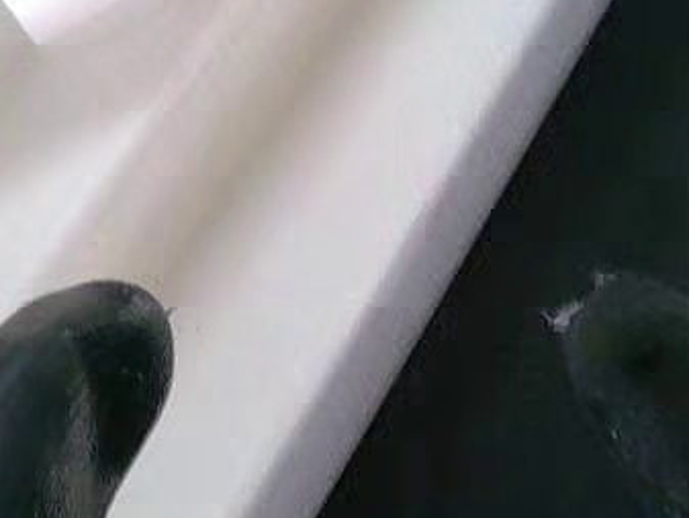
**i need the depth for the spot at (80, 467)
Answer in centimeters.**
Estimated at 7.1 centimeters.

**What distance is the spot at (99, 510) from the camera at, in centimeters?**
The camera is 7.6 centimeters from the spot at (99, 510).

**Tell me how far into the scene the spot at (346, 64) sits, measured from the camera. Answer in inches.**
Approximately 8.6 inches.

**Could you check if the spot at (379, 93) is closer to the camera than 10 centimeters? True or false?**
False

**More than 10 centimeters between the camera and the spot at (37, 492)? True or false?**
False

